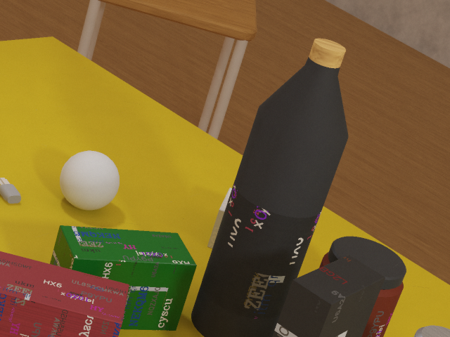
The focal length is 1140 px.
[INFO] depth margin the ball near (x=89, y=180) over the box near (x=135, y=265): 0.2 m.
[INFO] point (x=81, y=17) distance from lens: 4.0 m.
[INFO] which nearer the plug near (x=9, y=192) or the bottle near (x=275, y=201): The bottle.
[INFO] estimated depth of point (x=277, y=254): 1.1 m.
[INFO] depth of point (x=241, y=211): 1.1 m.
